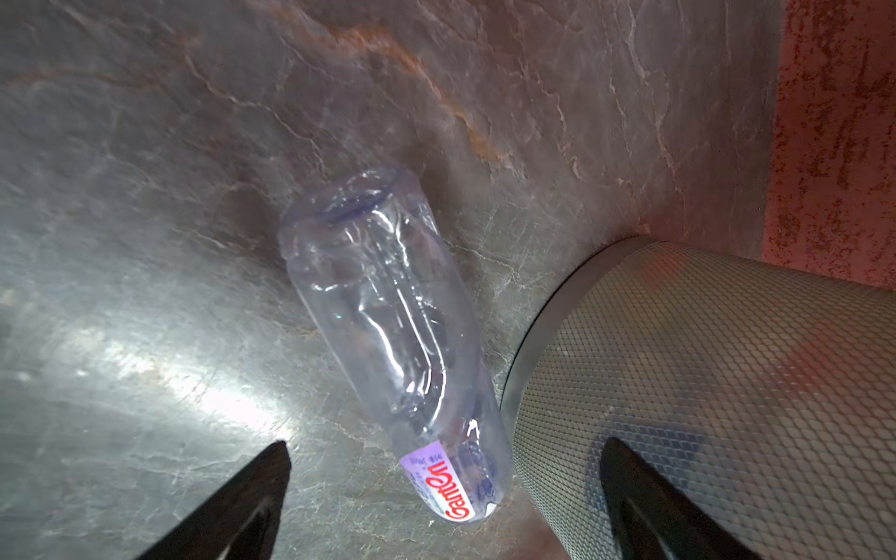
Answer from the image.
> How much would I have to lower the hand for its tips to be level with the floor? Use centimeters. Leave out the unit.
7.2
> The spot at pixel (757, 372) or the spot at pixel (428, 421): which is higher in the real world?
spot at pixel (757, 372)
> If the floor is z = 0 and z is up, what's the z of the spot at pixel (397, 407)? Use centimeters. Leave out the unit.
5.0
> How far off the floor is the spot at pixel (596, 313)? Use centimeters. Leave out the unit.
3.0
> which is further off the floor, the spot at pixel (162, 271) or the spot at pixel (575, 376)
spot at pixel (575, 376)
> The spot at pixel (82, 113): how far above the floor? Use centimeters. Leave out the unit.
0.0
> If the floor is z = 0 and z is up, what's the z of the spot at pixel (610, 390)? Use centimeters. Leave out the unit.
5.9
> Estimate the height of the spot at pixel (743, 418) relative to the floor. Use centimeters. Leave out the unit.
10.5
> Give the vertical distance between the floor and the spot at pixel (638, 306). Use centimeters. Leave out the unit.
4.5
